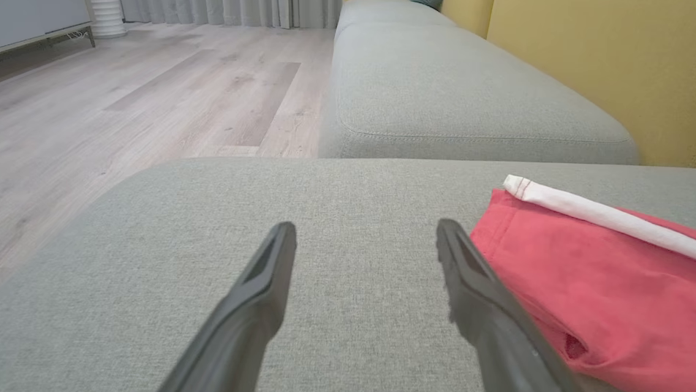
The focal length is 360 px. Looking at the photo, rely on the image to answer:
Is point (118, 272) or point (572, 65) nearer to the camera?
point (118, 272)

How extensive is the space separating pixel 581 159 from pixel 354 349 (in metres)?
0.56

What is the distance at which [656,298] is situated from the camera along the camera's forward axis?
20.5 cm

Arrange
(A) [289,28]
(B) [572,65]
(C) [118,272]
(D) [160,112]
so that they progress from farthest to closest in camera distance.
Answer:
(A) [289,28] → (D) [160,112] → (B) [572,65] → (C) [118,272]

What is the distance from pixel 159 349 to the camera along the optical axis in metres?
0.21

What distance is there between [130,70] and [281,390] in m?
2.36

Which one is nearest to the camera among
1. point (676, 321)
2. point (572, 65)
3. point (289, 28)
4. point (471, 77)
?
point (676, 321)

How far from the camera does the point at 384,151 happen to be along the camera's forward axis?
573 mm

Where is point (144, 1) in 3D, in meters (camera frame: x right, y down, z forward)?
(-1.904, -1.826, 3.374)

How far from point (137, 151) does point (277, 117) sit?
0.53m

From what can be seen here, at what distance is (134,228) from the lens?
0.31m

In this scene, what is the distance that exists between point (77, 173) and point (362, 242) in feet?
3.84

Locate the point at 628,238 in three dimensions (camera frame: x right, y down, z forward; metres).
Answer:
(0.196, 0.029, 0.236)

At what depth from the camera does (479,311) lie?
75mm

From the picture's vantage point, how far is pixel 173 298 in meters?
0.24

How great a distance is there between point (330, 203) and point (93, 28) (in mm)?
3265

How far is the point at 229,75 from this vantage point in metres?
2.00

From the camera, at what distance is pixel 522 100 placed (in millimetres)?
645

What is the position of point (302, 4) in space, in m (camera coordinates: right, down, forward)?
(-0.427, -1.799, 3.377)

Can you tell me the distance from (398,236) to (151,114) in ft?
5.02

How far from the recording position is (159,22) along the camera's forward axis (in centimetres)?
347.1

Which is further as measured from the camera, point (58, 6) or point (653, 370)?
point (58, 6)
